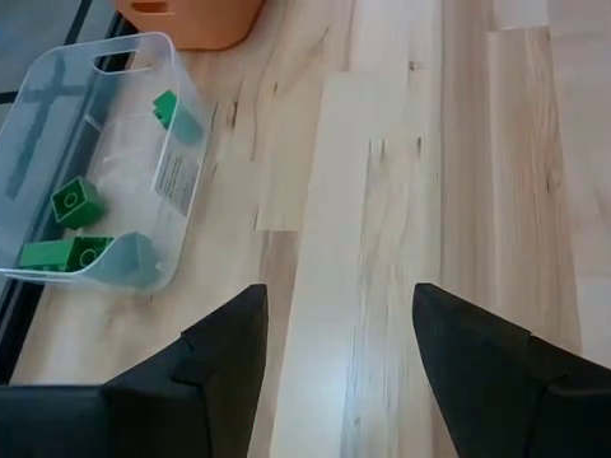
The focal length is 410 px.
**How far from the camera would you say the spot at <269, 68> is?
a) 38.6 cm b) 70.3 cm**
a

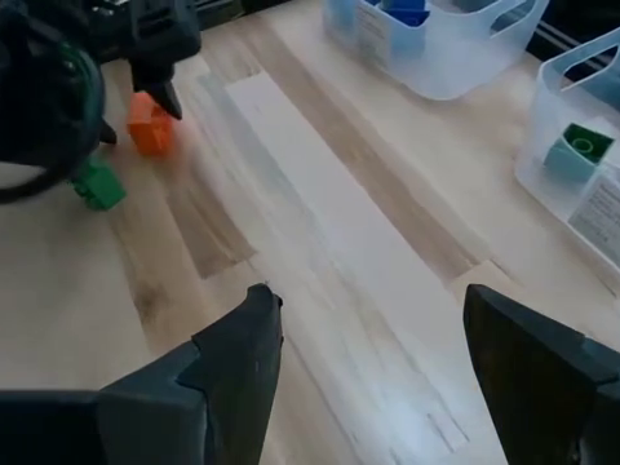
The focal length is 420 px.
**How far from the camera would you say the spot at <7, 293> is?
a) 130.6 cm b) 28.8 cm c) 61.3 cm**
b

